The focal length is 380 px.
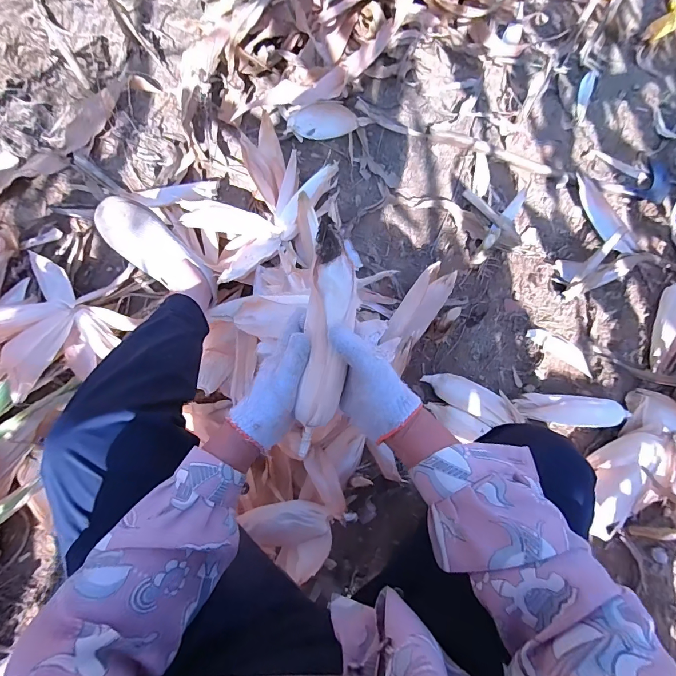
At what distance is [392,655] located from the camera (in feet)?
0.924

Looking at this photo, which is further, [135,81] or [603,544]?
[135,81]

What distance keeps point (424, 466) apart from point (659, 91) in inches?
54.01

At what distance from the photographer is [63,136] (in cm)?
91.2

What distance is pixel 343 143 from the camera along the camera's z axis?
0.931 metres

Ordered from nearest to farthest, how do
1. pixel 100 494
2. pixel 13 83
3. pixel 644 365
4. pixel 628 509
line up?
pixel 100 494 → pixel 628 509 → pixel 644 365 → pixel 13 83

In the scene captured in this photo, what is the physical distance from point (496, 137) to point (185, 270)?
0.832m

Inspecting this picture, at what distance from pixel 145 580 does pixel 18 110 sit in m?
1.106

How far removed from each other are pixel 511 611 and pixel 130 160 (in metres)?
1.081

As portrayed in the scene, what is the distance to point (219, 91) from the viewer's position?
0.934 meters

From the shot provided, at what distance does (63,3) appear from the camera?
1.007m

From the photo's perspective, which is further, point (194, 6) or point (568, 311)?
point (194, 6)

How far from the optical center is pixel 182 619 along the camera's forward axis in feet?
1.157

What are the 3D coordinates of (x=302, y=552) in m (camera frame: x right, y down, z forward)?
(-0.057, 0.344, 0.605)

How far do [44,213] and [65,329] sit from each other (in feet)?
1.099

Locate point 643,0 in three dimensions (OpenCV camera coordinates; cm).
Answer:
(94.7, -104.8, 116.7)

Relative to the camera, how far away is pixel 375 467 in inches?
29.13

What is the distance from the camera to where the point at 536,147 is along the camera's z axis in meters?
0.962

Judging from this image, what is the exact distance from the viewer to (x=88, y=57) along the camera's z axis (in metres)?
0.989

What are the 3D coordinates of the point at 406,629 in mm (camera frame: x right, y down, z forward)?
(54, 229, 295)

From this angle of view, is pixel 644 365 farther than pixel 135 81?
No

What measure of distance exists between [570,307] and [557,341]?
0.300 feet

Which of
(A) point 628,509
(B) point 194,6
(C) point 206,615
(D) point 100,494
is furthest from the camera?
(B) point 194,6
